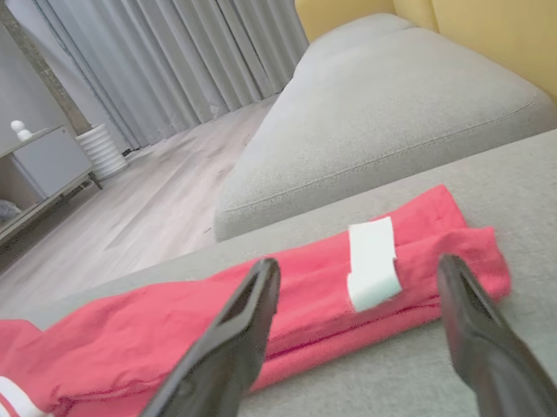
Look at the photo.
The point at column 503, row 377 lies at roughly 64 millimeters from the camera.
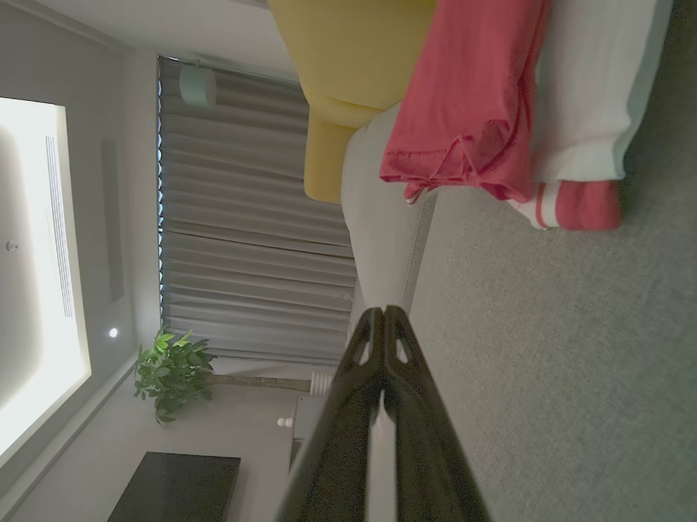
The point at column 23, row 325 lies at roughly 2583 millimeters from the camera.
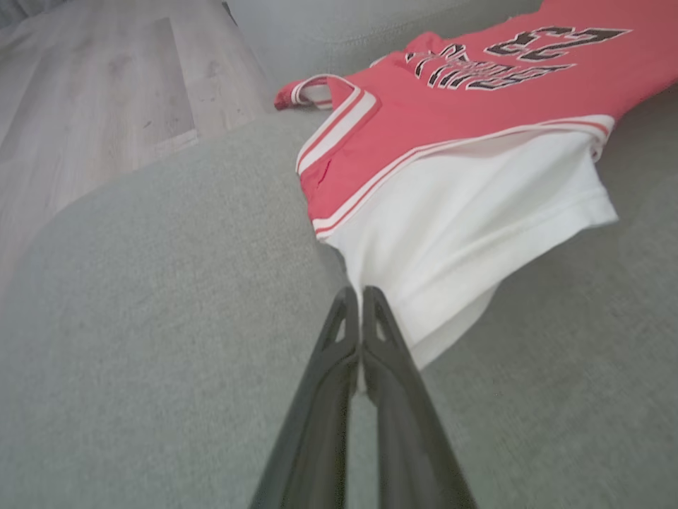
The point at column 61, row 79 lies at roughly 1573 millimeters from the camera.
